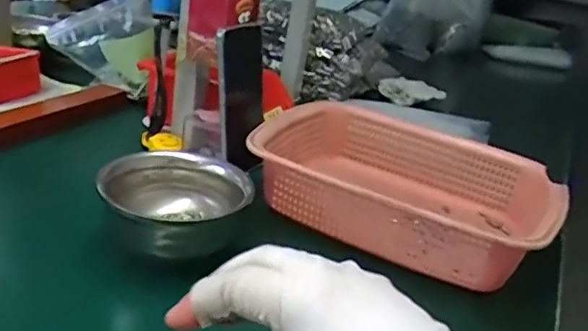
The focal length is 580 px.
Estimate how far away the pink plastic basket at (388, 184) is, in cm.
59.6
